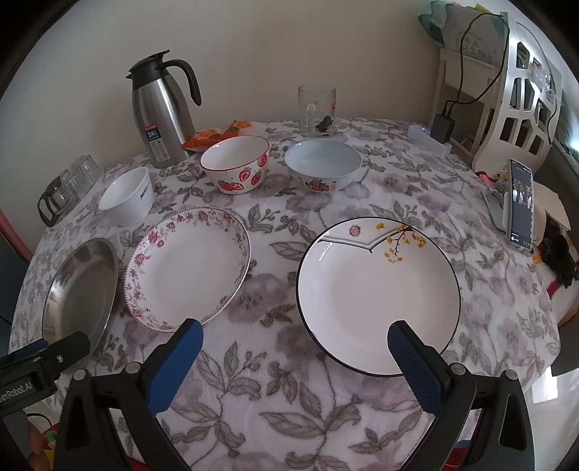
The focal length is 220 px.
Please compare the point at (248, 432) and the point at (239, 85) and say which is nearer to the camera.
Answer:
point at (248, 432)
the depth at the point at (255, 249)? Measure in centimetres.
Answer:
27.5
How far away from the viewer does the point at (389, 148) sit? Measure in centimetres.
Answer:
40.9
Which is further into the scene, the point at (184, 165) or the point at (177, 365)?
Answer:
point at (184, 165)
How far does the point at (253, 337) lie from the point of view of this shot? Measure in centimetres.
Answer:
21.3
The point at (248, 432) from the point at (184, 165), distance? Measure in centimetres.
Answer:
49.0
